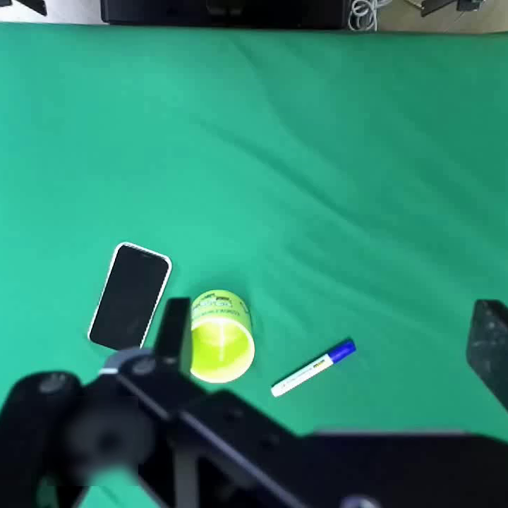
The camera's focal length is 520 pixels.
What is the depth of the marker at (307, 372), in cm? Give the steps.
Real size ≈ 13.7 cm
Edges: (272, 394), (354, 343)
Size in the image = √((354 - 272)² + (394 - 343)²) = 97 px
Depth = focal length × real size / size in the image = 520 × 13.7 / 97 = 73.4 cm
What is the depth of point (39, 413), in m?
0.099
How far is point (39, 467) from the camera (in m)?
0.085
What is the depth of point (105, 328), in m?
0.702
